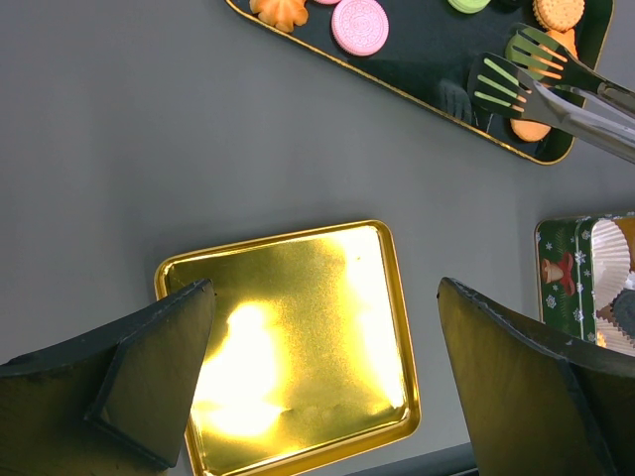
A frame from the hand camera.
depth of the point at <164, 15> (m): 0.265
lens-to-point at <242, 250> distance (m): 0.281
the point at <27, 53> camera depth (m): 0.245
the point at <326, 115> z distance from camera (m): 0.296
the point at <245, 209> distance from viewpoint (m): 0.282
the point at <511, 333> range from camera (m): 0.090
